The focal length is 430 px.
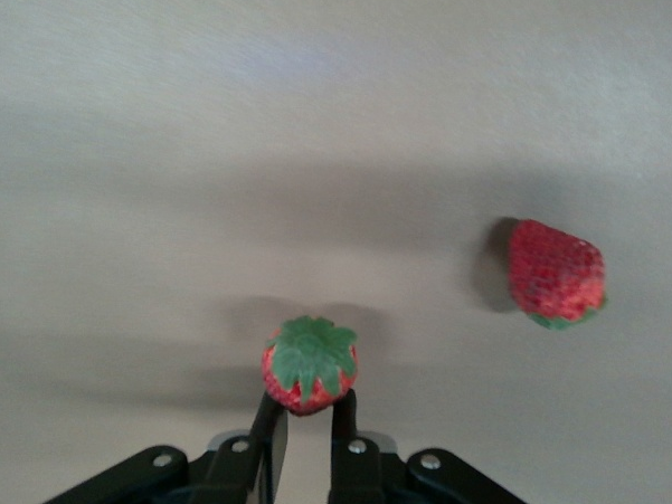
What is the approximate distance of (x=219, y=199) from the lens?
156 mm

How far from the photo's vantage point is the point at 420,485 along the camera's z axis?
103 mm

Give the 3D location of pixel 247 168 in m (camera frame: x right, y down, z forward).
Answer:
(-0.031, -0.030, 0.153)

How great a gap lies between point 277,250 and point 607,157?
126mm

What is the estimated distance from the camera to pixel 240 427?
18.3 cm

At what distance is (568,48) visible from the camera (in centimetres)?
14.6

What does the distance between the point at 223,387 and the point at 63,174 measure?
9.9cm

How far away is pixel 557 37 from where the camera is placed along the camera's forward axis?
145mm

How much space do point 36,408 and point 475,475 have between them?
0.568 ft

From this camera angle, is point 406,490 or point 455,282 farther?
point 455,282

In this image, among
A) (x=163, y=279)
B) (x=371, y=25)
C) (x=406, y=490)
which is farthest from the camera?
(x=163, y=279)

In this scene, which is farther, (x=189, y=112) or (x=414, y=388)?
(x=414, y=388)

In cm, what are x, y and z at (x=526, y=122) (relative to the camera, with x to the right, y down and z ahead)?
(6.7, -4.6, 15.2)

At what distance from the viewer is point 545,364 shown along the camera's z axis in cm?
18.0

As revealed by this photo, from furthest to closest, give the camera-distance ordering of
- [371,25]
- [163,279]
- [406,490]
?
[163,279] → [371,25] → [406,490]

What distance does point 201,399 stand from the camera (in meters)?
0.178

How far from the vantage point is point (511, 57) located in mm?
146

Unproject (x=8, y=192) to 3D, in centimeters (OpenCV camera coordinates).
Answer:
(-11.5, -2.1, 15.2)

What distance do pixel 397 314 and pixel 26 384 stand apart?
0.152 metres

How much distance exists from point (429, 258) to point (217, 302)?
0.273 feet

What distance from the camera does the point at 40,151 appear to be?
14.9 centimetres

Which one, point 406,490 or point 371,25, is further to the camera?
point 371,25

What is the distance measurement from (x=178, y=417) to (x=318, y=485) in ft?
0.227
